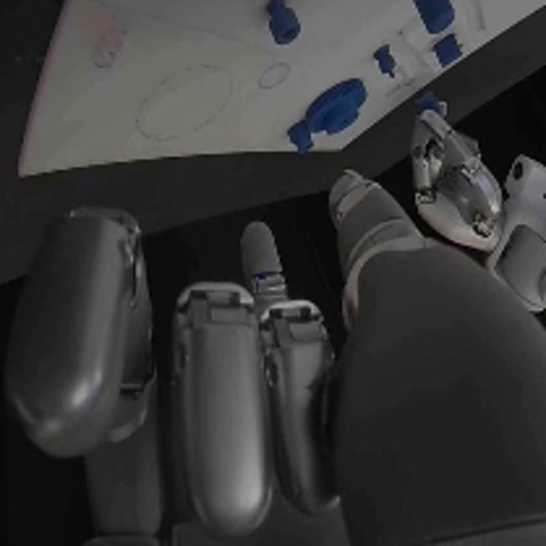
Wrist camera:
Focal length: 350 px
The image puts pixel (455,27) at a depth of 9.8 in.
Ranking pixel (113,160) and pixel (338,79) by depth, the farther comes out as pixel (338,79).
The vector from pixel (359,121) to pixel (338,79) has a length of 5.4 in.
